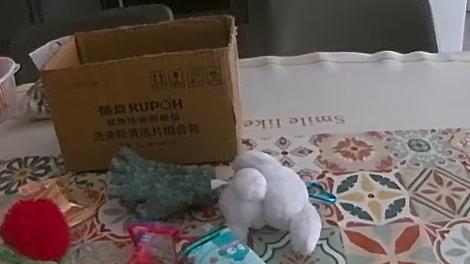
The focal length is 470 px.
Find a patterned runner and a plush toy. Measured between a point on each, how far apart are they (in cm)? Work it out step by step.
Patterned runner: pixel (436, 209), depth ≈ 48.8 cm
Plush toy: pixel (266, 193), depth ≈ 46.0 cm
Gap across the image ≈ 19.4 cm
Depth gap = 48.8 - 46.0 = 2.8 cm
Total distance = √(gap across the image² + depth gap²) = √(19.4² + 2.8²) = 19.6 cm
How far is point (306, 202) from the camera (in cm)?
47.1
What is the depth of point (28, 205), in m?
0.45
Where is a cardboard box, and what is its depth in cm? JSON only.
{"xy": [150, 88], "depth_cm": 52.7}
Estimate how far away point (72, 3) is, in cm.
169.1
